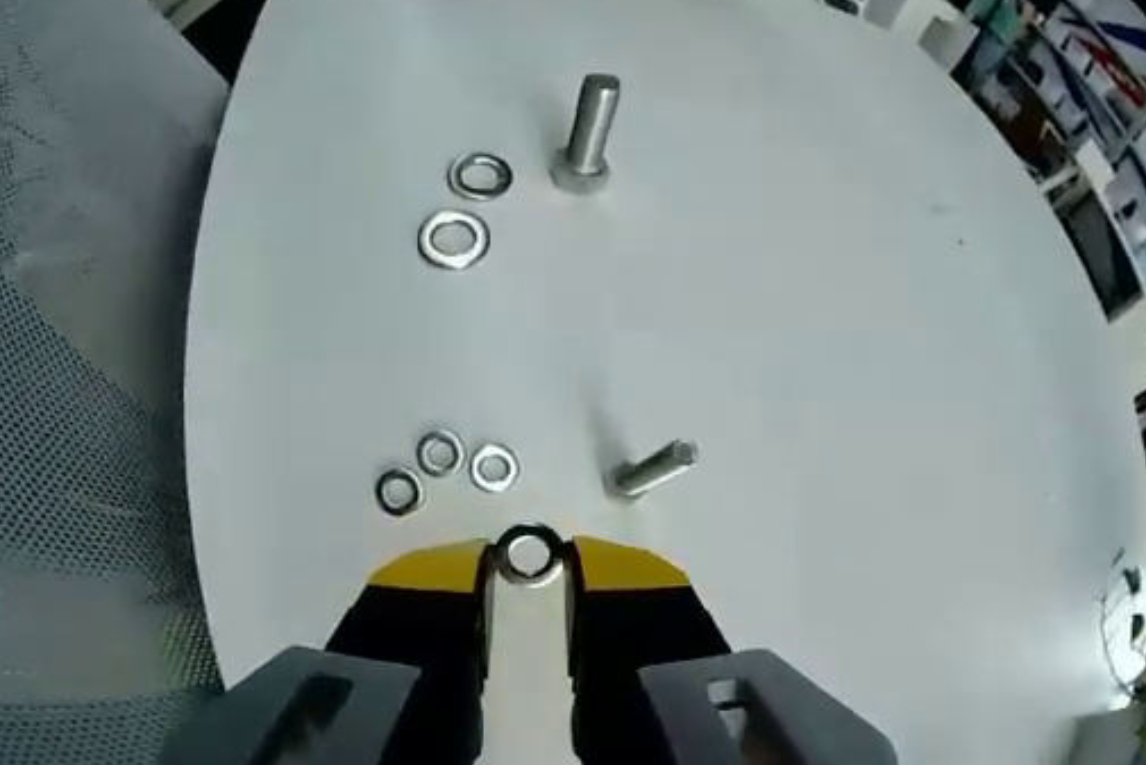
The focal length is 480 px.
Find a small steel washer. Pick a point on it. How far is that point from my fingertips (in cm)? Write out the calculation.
Where the fingertips would meet: pixel (546, 526), depth: about 12.8 cm
Small steel washer: pixel (475, 160), depth: about 26.7 cm
Forward = object depth - fingertip depth = 26.7 - 12.8 = 13.9 cm
Right of the fingertips: about -2.9 cm
Down from the fingertips: about -15.4 cm
Total distance = sqrt(forward^2 + right^2 + down^2) = sqrt(13.9^2 + (-2.9)^2 + (-15.4)^2) = 20.9 cm
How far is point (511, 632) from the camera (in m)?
0.161
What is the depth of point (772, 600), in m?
0.168
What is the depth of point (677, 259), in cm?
24.6
